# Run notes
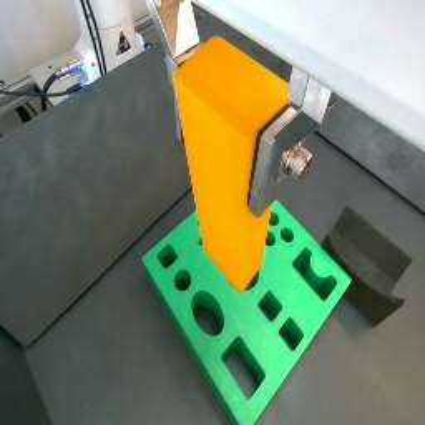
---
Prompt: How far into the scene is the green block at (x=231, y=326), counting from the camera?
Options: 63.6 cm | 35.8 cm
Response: 35.8 cm

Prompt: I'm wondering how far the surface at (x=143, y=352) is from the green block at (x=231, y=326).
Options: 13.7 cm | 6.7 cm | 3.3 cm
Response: 13.7 cm

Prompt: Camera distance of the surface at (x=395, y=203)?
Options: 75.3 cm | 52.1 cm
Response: 52.1 cm

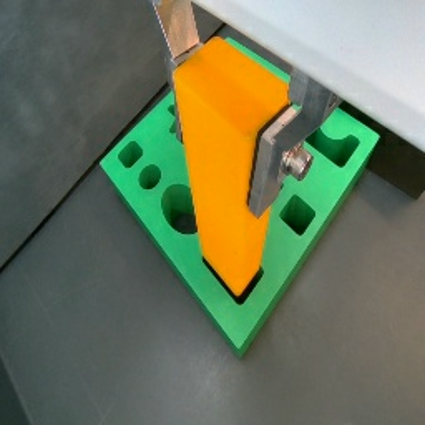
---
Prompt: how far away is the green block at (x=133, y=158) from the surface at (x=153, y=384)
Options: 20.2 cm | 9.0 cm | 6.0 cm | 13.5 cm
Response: 20.2 cm

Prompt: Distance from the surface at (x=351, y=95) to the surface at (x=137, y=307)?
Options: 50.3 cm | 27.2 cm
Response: 27.2 cm

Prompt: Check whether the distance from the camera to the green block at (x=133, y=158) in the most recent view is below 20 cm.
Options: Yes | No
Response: No

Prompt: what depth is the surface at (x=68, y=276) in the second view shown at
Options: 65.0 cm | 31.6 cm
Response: 31.6 cm

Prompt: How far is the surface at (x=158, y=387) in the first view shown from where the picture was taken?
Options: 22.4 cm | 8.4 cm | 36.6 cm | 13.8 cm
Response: 36.6 cm

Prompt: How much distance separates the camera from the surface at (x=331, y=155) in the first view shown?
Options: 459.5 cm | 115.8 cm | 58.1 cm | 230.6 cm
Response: 58.1 cm

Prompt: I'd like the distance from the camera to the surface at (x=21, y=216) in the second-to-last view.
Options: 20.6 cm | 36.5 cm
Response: 36.5 cm

